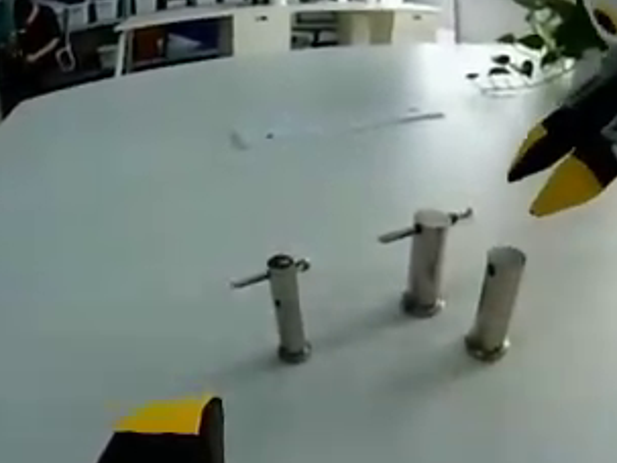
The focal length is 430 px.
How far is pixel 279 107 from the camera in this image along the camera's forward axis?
624mm

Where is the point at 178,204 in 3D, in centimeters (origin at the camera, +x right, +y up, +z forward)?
(-12.2, 2.3, 38.6)

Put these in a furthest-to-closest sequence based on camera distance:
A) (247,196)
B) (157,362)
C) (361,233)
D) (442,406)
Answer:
(247,196)
(361,233)
(157,362)
(442,406)

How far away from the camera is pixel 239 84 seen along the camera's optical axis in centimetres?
76.0

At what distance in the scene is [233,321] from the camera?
26.0 centimetres

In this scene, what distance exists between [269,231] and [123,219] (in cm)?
14.4

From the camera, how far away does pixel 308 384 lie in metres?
0.22

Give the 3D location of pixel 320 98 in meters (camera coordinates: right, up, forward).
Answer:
(0.014, 0.207, 0.659)

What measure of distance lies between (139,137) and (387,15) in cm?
323.3

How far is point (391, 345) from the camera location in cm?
23.5

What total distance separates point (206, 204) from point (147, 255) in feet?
0.27

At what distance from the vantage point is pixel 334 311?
0.26 meters

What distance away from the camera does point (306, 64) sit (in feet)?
2.99

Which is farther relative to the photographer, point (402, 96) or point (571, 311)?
point (402, 96)

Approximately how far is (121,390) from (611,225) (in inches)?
15.99

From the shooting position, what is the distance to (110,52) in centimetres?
416.5

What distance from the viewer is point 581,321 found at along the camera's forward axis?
230mm

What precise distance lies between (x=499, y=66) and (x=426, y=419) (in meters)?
0.71

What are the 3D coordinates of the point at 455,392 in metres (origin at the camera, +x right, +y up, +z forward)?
(0.072, -0.084, 0.202)

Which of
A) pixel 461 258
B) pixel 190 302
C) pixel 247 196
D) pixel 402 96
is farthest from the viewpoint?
pixel 402 96

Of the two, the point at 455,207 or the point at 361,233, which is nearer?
the point at 361,233

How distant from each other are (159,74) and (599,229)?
35.96 inches

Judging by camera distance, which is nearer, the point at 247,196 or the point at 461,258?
the point at 461,258
